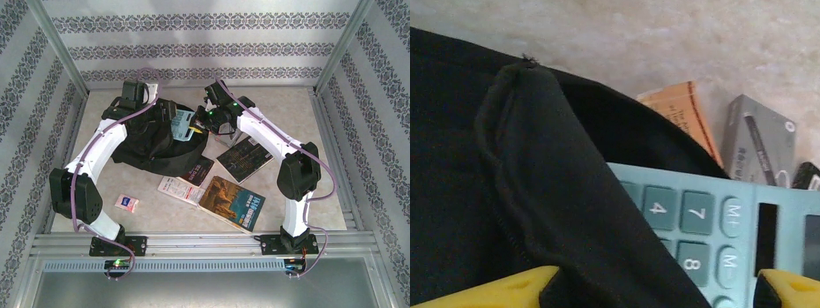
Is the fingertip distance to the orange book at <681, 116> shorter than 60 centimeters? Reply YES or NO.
YES

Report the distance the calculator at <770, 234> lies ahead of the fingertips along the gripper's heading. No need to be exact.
Approx. 6 centimeters.

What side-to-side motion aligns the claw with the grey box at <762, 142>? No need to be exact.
Approximately 12 centimeters to the right.

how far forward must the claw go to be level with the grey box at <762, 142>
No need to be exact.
Roughly 30 centimeters.

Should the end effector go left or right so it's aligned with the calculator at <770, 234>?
The answer is right.

